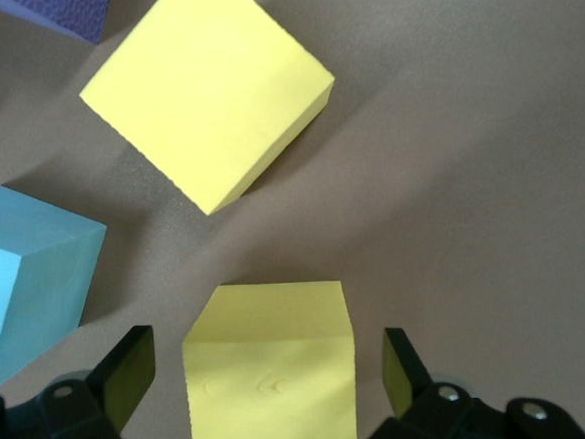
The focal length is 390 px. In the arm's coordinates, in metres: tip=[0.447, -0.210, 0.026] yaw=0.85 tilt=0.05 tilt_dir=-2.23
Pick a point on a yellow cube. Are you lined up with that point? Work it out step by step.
Yellow cube: pixel (269, 359)
Spot straight below the gripper: (268, 349)
Gap right in the image ≈ 0.004 m
Gap up in the image ≈ 0.010 m, ignoring height (the point only appears below the landing spot because of the viewpoint)
Image right, in the arm's axes = (cos(yaw), sin(yaw)) = (cos(0.85), sin(0.85)) = (0.660, 0.751)
Image up, in the arm's axes = (-sin(yaw), cos(yaw)) = (-0.751, 0.660)
Move = gap right · image right + gap up · image up = 0.004 · (0.660, 0.751) + 0.010 · (-0.751, 0.660) = (-0.005, 0.010) m
New position = tip + move = (0.447, -0.210) + (-0.005, 0.010) = (0.442, -0.200) m
Length of the move = √((-0.005)² + 0.010²) = 0.011 m
Lined up (within 0.02 m)? 0.011 < 0.02, so yes
